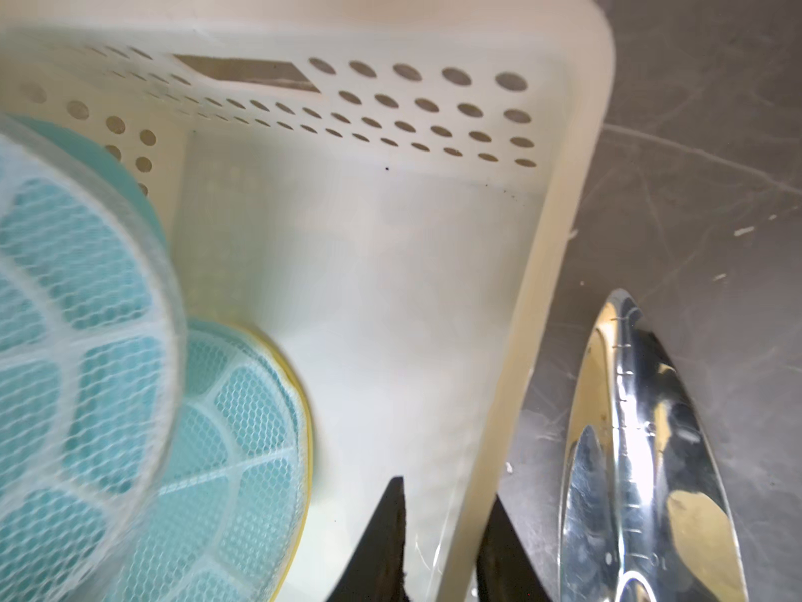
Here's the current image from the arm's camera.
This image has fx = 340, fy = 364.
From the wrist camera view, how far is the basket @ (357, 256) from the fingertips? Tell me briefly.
11.0 cm, roughly.
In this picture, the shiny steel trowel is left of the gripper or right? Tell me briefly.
Confirmed: right.
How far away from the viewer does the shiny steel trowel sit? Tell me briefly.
The shiny steel trowel sits about 12.1 cm away.
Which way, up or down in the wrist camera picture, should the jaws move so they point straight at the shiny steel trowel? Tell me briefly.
Camera frame says down.
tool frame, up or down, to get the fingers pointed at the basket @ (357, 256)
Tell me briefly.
It's up in the gripper's frame.
